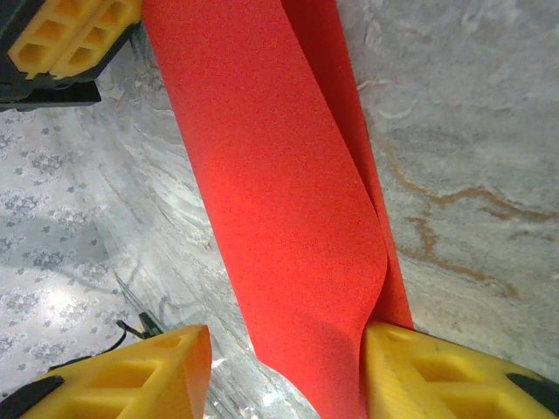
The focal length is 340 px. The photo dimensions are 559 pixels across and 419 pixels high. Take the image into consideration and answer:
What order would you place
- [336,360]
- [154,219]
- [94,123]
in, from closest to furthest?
[336,360]
[154,219]
[94,123]

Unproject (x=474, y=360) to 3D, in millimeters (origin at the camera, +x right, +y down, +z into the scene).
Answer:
(39, 30, 68)

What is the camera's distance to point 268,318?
14.5 centimetres

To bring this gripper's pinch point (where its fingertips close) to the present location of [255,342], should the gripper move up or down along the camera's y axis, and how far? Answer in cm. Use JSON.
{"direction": "down", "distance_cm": 3.1}

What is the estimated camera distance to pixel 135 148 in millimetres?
224

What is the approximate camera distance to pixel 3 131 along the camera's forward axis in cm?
59.2

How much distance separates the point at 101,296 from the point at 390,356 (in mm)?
766

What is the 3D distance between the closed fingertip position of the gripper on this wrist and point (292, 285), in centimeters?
2.7

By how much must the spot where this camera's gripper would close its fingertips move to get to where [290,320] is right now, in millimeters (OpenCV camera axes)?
(3, 7, 36)

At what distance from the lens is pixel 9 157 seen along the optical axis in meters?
0.599

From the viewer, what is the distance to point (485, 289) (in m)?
0.065

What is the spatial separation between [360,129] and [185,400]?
0.069 meters

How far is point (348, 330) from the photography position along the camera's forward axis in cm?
10.1

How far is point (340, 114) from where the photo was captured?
0.251ft

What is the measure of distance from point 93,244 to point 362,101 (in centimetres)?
74.3

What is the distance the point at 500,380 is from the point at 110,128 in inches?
10.99

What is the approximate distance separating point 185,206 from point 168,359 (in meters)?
0.124

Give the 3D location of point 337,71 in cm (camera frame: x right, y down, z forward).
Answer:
(1.2, -3.0, 7.3)

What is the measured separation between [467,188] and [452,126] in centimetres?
1.1

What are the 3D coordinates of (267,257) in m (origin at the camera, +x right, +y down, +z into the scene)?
(-0.005, 0.018, 0.126)

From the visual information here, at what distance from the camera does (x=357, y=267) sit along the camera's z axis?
8.9 cm

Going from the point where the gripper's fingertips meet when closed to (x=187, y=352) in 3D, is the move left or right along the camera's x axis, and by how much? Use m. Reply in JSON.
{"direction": "left", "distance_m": 0.021}

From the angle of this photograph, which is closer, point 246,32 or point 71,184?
point 246,32

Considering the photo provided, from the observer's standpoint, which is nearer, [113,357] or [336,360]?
[113,357]

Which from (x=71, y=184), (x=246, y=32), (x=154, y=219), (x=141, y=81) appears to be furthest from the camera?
(x=71, y=184)

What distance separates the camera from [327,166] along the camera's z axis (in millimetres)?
85

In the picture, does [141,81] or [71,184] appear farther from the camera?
[71,184]
